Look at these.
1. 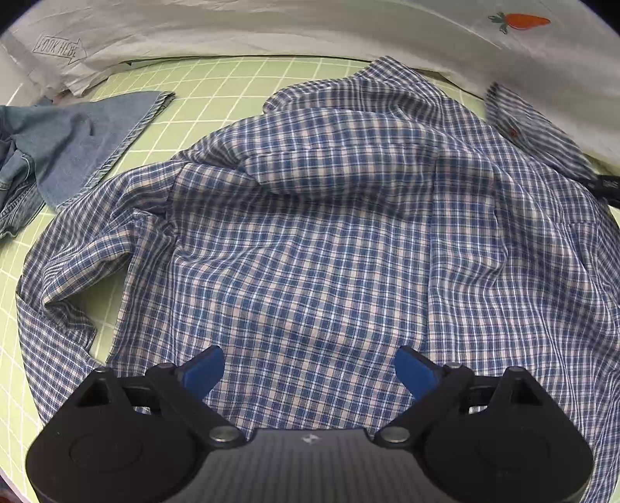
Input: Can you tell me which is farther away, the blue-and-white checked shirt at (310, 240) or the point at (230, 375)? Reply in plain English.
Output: Between the point at (230, 375) and the blue-and-white checked shirt at (310, 240), the one that lies farther from the camera is the blue-and-white checked shirt at (310, 240).
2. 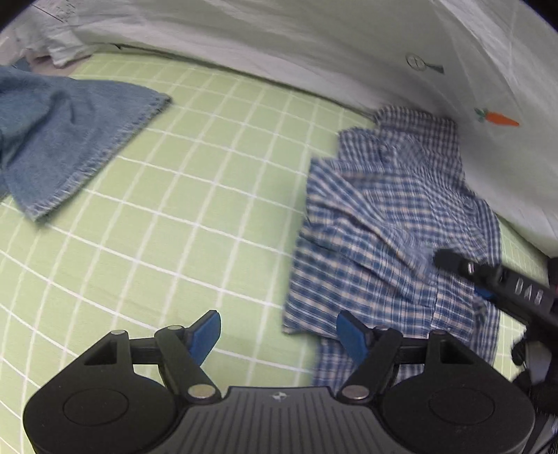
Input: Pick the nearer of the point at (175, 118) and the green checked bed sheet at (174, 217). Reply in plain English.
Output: For the point at (175, 118) versus the green checked bed sheet at (174, 217), closer to the camera is the green checked bed sheet at (174, 217).
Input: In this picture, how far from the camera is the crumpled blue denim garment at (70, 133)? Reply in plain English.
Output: The distance from the camera to the crumpled blue denim garment at (70, 133) is 197 mm.
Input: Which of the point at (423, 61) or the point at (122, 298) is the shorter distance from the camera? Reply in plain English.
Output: Looking at the point at (423, 61) and the point at (122, 298), the camera sits closer to the point at (122, 298).
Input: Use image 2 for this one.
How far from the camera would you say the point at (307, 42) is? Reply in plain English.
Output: The point at (307, 42) lies at roughly 260 mm from the camera.
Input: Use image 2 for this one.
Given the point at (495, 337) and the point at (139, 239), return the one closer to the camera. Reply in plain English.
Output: Between the point at (495, 337) and the point at (139, 239), the lens is nearest to the point at (139, 239).
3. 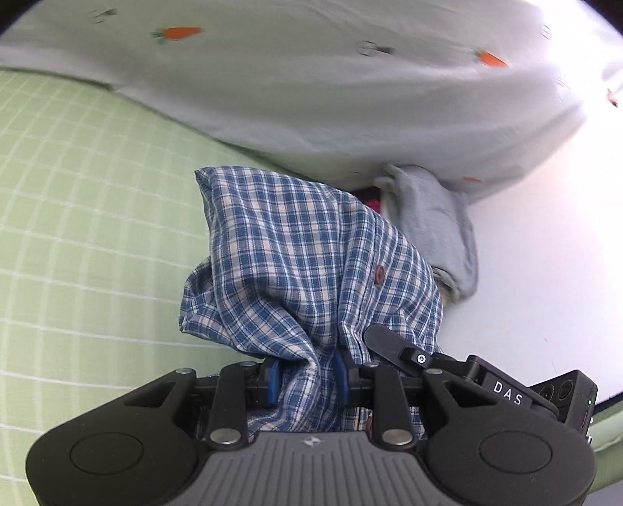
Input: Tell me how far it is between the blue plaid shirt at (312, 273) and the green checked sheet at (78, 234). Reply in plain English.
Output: Taking depth into account, the blue plaid shirt at (312, 273) and the green checked sheet at (78, 234) are 241 mm apart.
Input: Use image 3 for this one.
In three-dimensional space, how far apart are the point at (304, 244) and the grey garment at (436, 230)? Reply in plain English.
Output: From the point at (304, 244) to the grey garment at (436, 230) it is 443 mm.
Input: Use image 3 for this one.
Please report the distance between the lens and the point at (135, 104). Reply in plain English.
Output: The distance between the lens and the point at (135, 104) is 324 mm.
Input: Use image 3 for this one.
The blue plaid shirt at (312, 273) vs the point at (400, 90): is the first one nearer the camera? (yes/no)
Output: Yes
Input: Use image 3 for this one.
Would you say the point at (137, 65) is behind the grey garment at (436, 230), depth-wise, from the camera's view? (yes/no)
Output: No
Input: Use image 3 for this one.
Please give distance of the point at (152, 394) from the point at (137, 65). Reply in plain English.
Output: distance from the point at (152, 394) to the point at (137, 65) is roughly 503 mm
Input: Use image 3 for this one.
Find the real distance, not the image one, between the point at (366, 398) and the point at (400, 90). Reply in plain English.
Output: The distance of the point at (366, 398) from the point at (400, 90) is about 495 mm.
